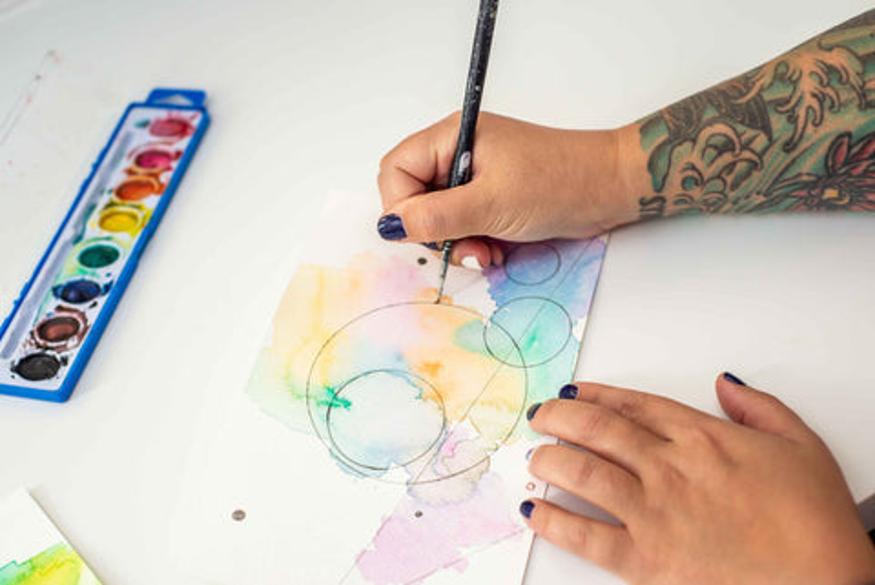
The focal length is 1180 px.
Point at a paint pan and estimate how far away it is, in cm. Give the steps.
Pixel: (61, 330)
Endpoints: (31, 339), (86, 321)
Span in the image = sqrt((86 - 31)^2 + (339 - 321)^2) = 58 px
Real span: about 2.8 cm
Distance from the camera = focal length * real span / span in the image = 1180 * 2.8 / 58 = 57.0 cm
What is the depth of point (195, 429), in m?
0.540
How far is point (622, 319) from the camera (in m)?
0.553
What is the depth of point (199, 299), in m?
0.583
